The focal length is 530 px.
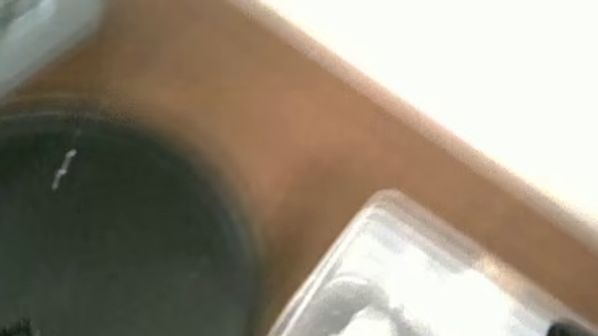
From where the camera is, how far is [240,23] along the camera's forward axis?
664mm

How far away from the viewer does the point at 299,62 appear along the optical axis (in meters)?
0.659

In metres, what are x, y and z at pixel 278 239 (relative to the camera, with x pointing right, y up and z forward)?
(-0.021, -0.073, 0.535)

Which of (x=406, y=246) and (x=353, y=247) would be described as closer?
(x=406, y=246)

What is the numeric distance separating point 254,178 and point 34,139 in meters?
0.223

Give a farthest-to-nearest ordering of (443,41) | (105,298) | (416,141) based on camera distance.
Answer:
(416,141)
(443,41)
(105,298)

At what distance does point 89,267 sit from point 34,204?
0.265ft

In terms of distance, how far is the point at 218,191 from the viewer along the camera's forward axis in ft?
1.696

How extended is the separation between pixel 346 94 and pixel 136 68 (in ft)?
0.831

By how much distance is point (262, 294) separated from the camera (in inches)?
19.73

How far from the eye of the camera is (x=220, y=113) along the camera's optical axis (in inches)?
23.26

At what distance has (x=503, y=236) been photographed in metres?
0.609

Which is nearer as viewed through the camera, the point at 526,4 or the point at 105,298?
the point at 105,298

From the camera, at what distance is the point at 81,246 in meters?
0.475

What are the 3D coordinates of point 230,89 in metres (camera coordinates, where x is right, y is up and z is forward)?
(-0.081, 0.092, 0.610)

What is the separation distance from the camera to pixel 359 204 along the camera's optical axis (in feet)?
1.903

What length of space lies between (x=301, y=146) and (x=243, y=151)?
68 mm

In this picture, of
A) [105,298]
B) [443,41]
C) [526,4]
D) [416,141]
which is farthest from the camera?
[416,141]

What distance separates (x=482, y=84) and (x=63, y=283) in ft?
1.572

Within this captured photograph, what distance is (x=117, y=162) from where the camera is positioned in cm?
52.3

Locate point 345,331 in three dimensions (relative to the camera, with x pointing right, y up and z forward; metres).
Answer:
(0.040, -0.145, 0.470)

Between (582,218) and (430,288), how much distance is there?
261 mm

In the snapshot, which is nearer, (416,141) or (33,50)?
(33,50)
